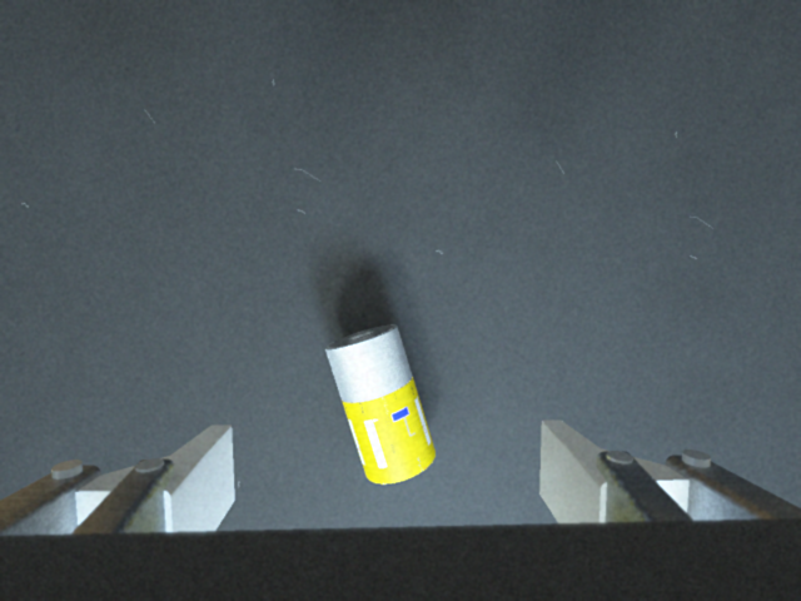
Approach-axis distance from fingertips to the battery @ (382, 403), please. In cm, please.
6.6 cm
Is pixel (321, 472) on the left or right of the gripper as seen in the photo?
Left
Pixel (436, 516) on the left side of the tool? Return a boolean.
False
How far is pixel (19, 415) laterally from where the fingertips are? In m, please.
Left 0.174 m
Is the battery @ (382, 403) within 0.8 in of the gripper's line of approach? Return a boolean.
True
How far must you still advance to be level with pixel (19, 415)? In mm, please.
97 mm
